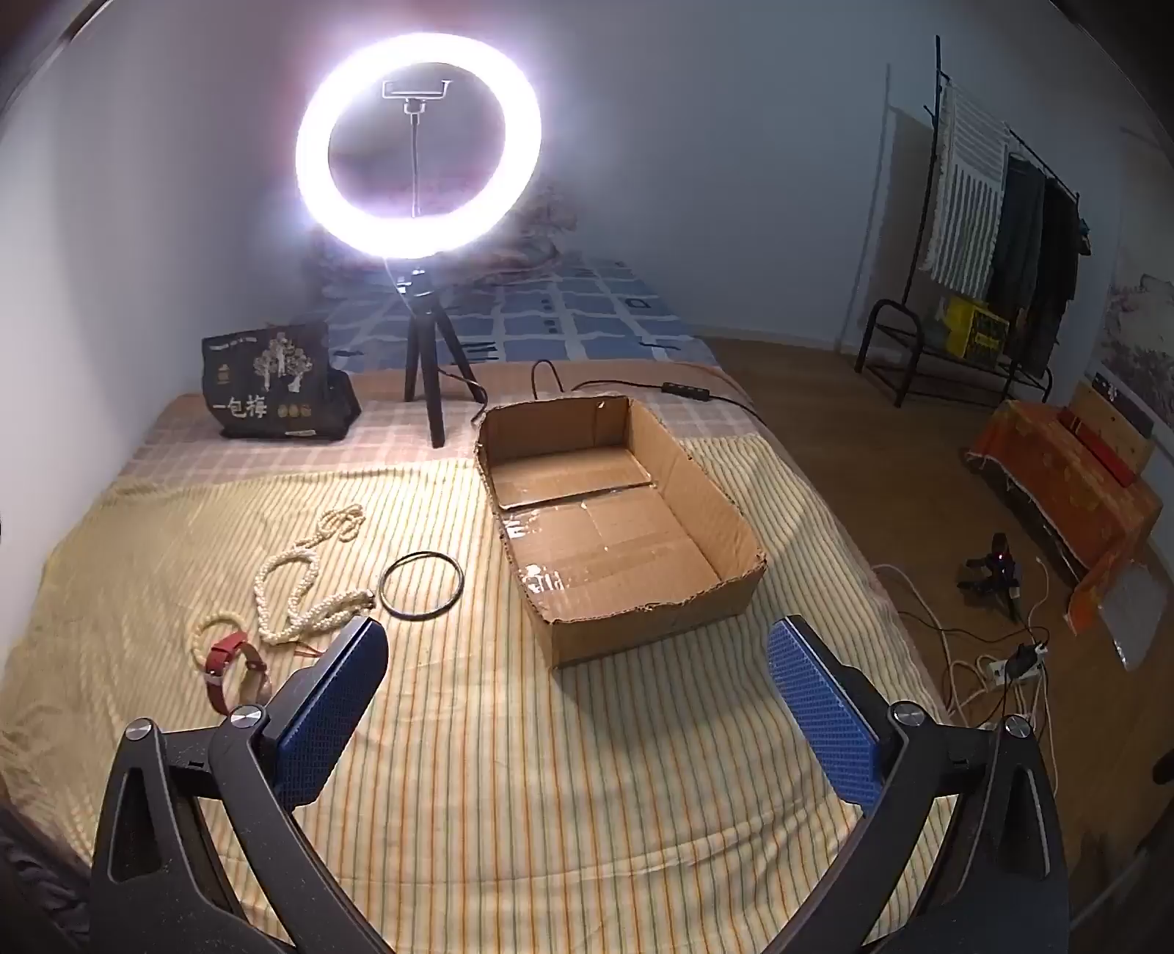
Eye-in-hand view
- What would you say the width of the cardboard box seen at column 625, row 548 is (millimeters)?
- 182 mm
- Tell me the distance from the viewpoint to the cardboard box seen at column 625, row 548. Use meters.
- 0.379 m
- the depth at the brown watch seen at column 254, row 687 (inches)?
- 9.6 in
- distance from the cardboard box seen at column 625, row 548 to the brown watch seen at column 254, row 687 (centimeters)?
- 32.2 cm
